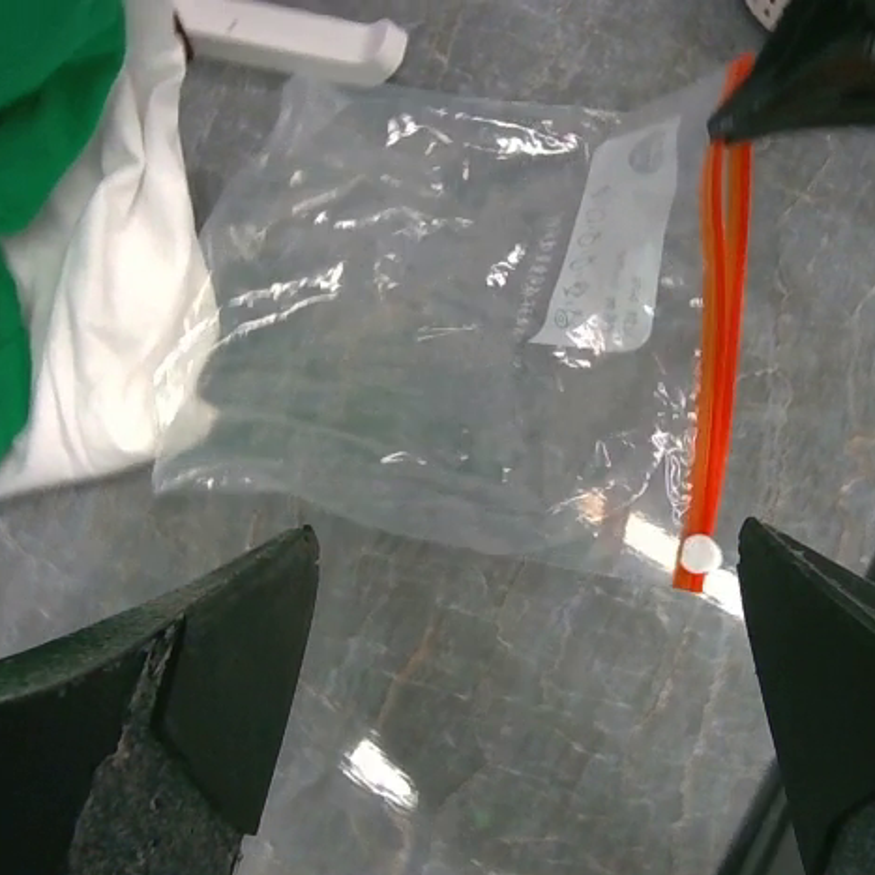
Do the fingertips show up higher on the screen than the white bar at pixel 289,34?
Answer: no
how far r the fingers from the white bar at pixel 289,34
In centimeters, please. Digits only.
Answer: 40.1
